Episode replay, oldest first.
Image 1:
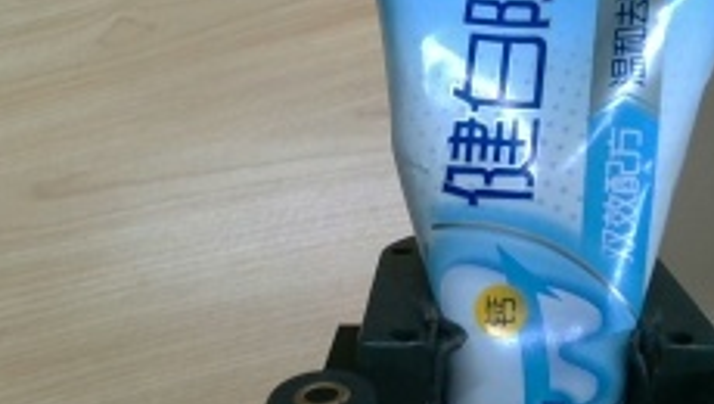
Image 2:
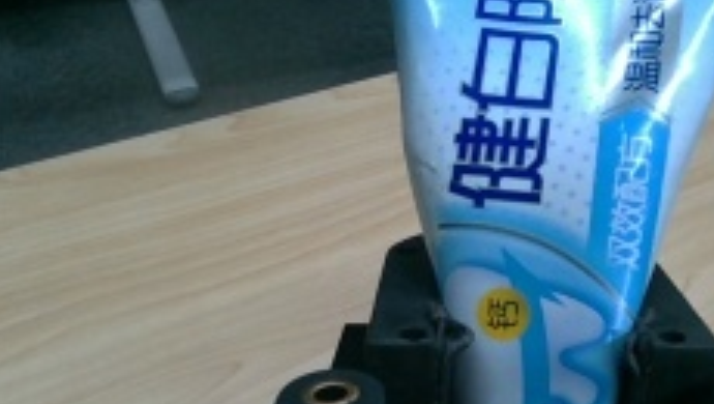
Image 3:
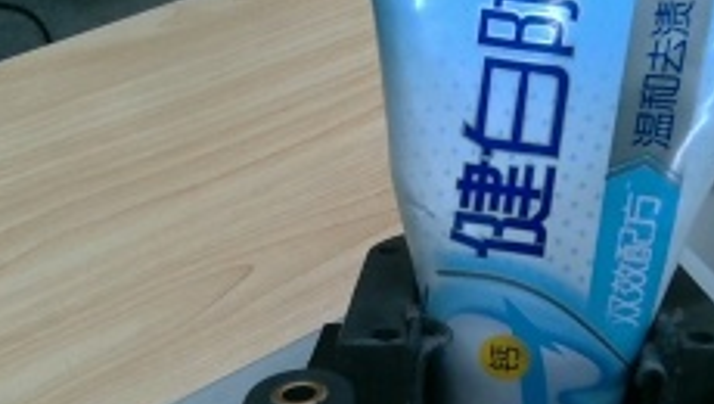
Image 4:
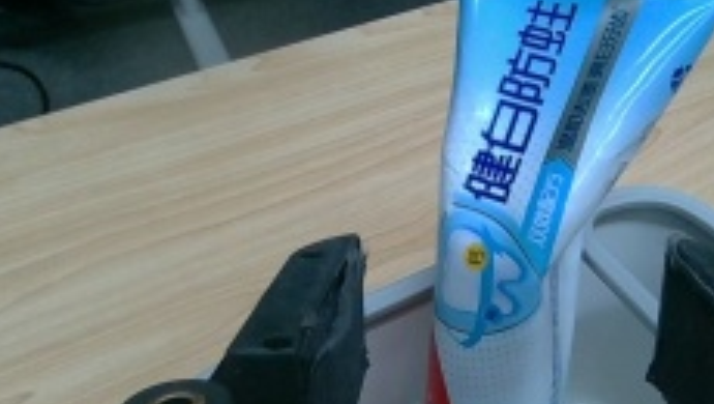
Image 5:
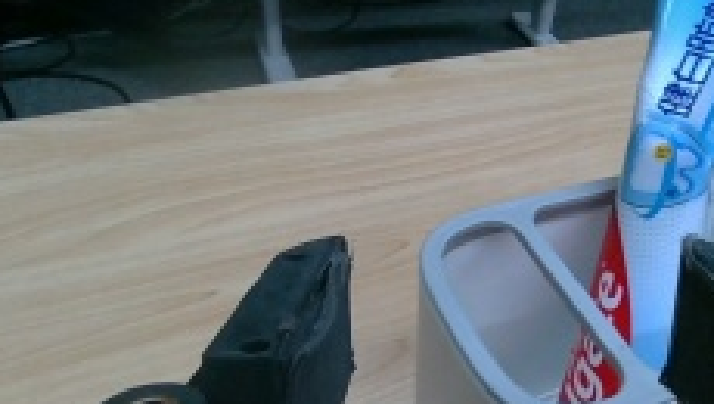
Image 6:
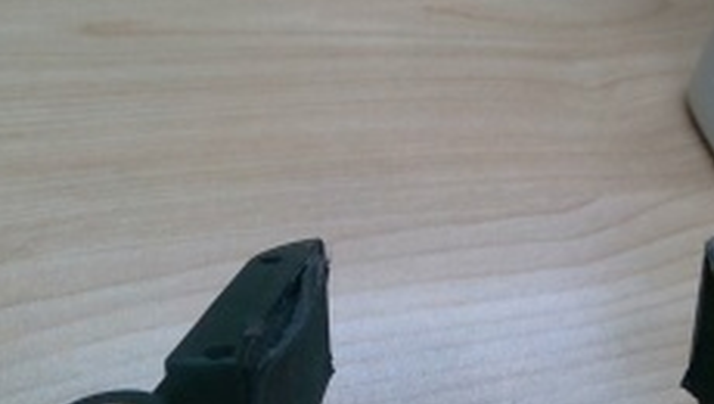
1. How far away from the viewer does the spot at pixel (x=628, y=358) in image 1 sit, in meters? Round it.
Close to 0.08m.
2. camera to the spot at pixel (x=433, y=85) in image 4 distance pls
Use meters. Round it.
It's 0.40m away.
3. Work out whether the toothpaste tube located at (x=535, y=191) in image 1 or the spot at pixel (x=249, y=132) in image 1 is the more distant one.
The spot at pixel (x=249, y=132) in image 1 is the more distant one.
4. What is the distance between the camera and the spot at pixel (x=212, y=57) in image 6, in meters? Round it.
0.24m.
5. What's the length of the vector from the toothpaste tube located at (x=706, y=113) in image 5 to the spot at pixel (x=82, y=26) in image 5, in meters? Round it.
1.84m or so.
